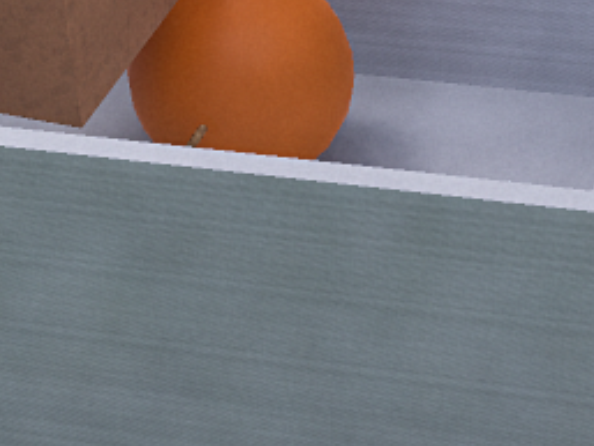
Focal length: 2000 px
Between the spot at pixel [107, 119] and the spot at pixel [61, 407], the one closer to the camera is the spot at pixel [61, 407].
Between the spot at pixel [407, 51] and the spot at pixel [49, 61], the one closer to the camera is the spot at pixel [49, 61].
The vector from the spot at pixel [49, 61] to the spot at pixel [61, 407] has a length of 187 mm.
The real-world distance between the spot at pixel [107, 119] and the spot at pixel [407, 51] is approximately 95 mm.
